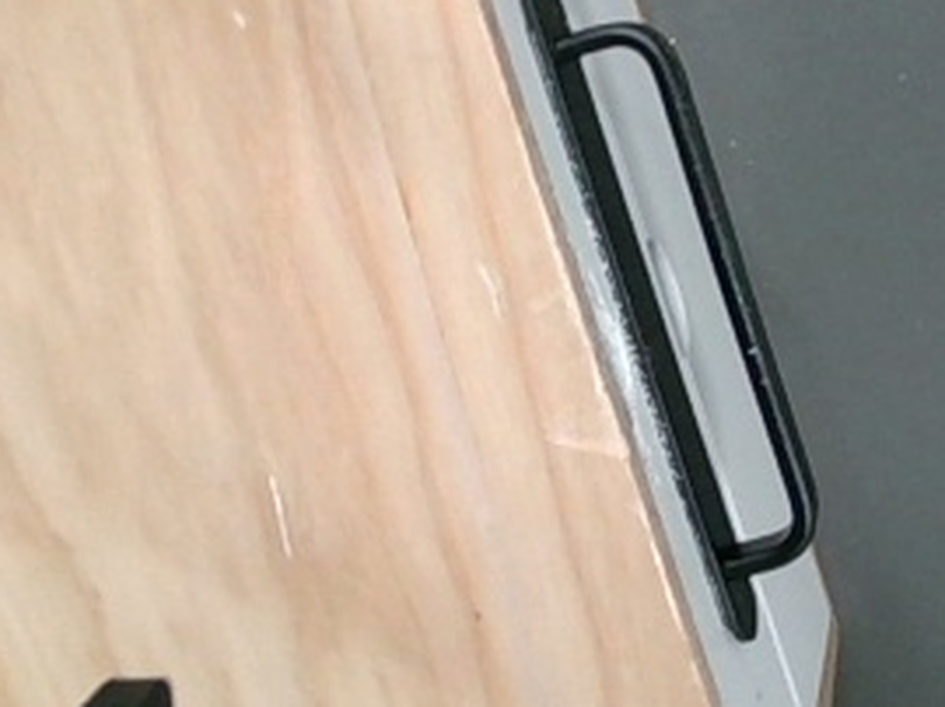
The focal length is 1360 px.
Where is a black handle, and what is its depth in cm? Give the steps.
Location: (740, 558)
Edges: (598, 24), (779, 566)
Span in pixels = √((779 − 598)² + (566 − 24)²) = 571 px
Physical span ≈ 16.6 cm
Depth = focal length × physical span ÷ span in pixels = 1360 × 16.6 ÷ 571 = 39.5 cm
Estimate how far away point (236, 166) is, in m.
0.352
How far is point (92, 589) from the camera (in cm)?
38.3
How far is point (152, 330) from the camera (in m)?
0.365
